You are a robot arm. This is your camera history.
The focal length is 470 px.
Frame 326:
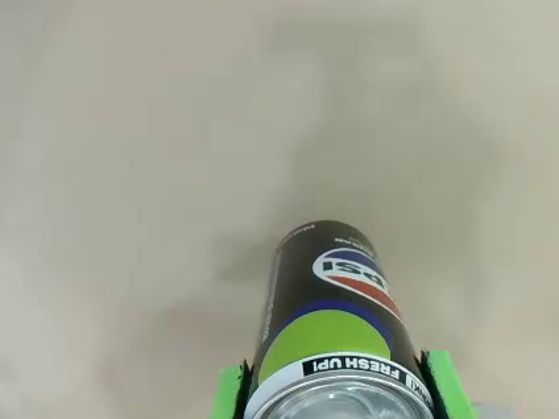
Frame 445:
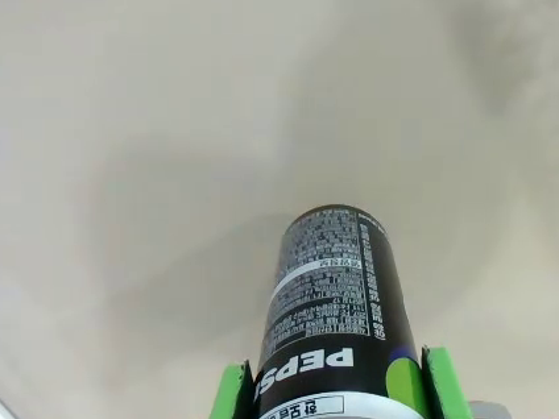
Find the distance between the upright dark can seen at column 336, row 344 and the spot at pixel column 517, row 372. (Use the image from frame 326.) 212 mm
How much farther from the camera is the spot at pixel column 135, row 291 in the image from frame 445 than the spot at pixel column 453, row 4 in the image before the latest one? 57 mm
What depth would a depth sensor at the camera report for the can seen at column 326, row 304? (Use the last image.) 148 mm
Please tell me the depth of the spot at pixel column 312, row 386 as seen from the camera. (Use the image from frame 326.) 113 mm
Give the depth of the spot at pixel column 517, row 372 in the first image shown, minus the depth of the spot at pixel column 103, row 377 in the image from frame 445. -53 mm
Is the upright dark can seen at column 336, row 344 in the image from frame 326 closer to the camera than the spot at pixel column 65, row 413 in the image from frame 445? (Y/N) Y
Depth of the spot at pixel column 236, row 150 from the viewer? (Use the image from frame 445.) 257 mm
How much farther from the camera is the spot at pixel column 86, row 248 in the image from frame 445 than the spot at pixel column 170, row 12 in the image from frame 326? 38 mm
